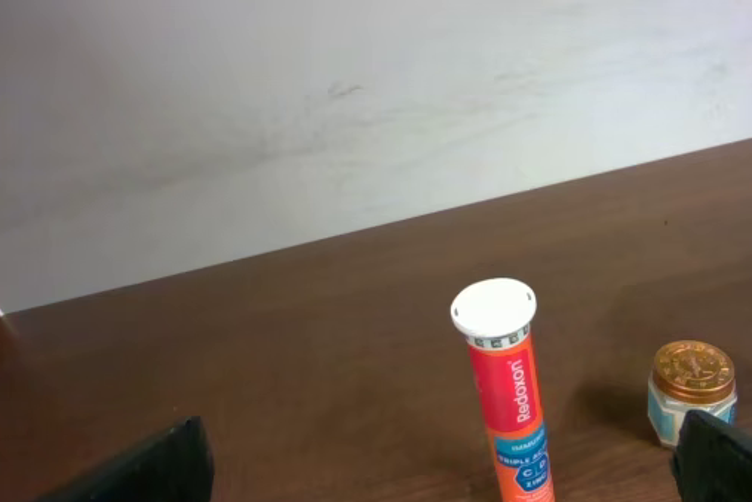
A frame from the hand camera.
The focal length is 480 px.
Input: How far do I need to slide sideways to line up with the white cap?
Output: 1.8 cm right
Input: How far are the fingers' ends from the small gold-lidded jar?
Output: Roughly 19.2 cm
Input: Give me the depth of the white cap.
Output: Roughly 18.2 cm
